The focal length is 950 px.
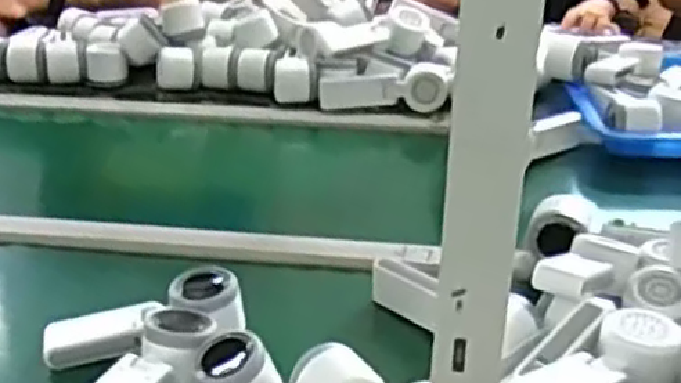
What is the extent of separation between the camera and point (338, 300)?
894mm

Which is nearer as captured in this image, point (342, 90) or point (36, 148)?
point (342, 90)

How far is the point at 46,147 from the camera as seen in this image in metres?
1.865

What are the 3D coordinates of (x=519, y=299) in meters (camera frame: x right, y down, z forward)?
(0.147, 0.089, 0.794)

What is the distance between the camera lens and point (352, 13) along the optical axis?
4.524 ft

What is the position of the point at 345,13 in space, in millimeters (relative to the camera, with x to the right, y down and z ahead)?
(6, -254, 1377)

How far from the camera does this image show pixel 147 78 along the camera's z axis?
1.344 m

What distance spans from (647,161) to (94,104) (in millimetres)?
750

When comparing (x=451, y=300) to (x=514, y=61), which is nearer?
(x=514, y=61)

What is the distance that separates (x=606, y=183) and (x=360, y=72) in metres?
0.355

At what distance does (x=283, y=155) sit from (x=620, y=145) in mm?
1266

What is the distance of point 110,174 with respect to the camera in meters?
2.024

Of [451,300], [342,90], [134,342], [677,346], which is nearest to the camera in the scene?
[451,300]

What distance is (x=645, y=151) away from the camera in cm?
116.4

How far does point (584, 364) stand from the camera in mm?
694

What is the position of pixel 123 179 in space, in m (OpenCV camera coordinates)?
(-0.474, -0.027, 2.067)

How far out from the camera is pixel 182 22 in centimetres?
136.4

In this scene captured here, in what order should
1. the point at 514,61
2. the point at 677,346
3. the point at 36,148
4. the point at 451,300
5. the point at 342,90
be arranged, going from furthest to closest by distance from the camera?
1. the point at 36,148
2. the point at 342,90
3. the point at 677,346
4. the point at 451,300
5. the point at 514,61

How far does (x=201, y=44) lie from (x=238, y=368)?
0.746 meters

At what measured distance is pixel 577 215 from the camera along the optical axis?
94.1cm

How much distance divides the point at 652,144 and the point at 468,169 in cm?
72.0

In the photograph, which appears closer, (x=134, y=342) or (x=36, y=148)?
(x=134, y=342)

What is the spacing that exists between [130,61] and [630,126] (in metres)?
0.676
